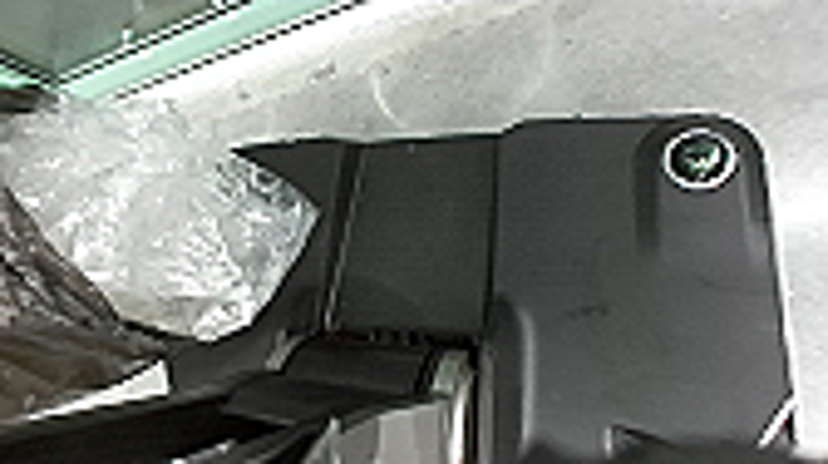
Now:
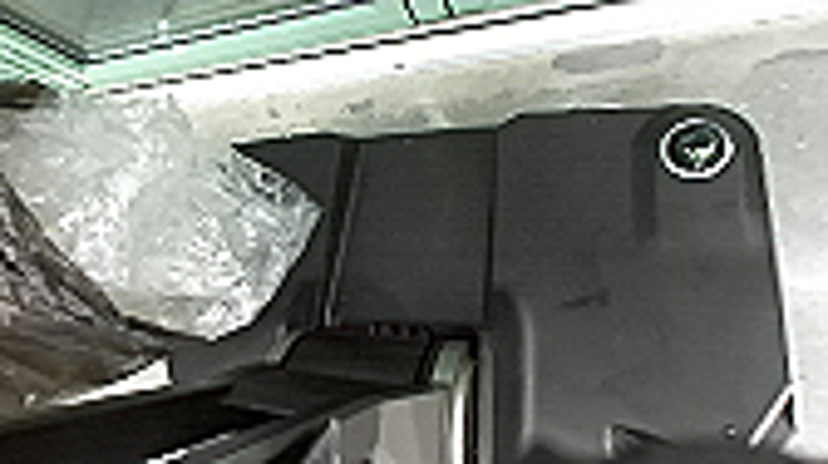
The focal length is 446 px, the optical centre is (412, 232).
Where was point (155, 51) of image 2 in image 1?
[123, 61]
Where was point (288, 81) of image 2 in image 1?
[253, 63]
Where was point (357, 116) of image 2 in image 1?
[322, 79]
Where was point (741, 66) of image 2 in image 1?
out of view
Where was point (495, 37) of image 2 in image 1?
out of view
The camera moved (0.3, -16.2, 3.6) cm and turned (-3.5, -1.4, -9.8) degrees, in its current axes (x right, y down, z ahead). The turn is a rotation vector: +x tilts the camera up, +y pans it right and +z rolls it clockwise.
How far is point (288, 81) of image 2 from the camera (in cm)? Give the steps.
In image 1: (253, 63)
Lens distortion: small
Without the rotation = (253, 63) rotated by (3.5, 1.4, 9.8) degrees = (295, 8)
Parallax in y = 8 − 81 = -73 px
Pixels from centre = 8 − 232 = -224 px
Depth = (focal length × move down − pixels from centre × move ahead) / parallax = (446 × (-16.2) − (-224) × 3.6) / (-73) = (-7225.2 − (-806.4)) / (-73) = -6418.8 / (-73) = 87.9 cm
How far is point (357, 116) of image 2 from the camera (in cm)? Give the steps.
In image 1: (322, 79)
Lens distortion: small
Without the rotation = (322, 79) rotated by (3.5, 1.4, 9.8) degrees = (361, 36)
Parallax in y = 36 − 116 = -80 px
Pixels from centre = 36 − 232 = -196 px
Depth = (focal length × move down − pixels from centre × move ahead) / parallax = (446 × (-16.2) − (-196) × 3.6) / (-80) = (-7225.2 − (-705.6)) / (-80) = -6519.6 / (-80) = 81.5 cm
